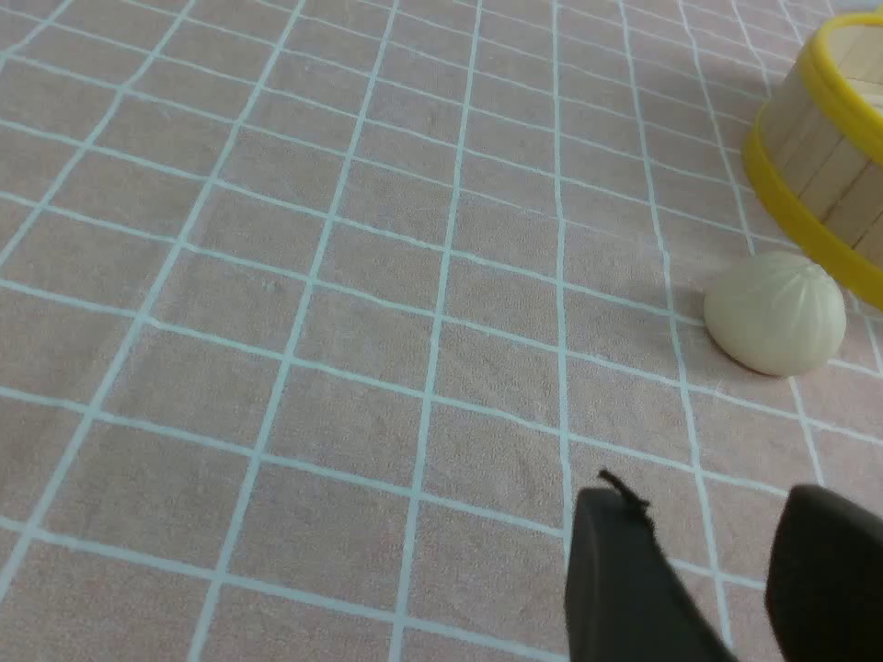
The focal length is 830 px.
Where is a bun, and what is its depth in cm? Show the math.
Location: (774, 313)
Edge pixels: (774, 251), (774, 376)
Apparent size = 376 - 251 = 125 px
Actual size: about 4.9 cm
Distance = focal length * actual size / apparent size = 830 * 4.9 / 125 = 32.5 cm
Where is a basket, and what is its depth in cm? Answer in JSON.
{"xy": [858, 174], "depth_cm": 37.5}
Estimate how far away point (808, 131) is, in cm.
40.2
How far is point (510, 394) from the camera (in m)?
0.290
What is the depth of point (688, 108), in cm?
51.3
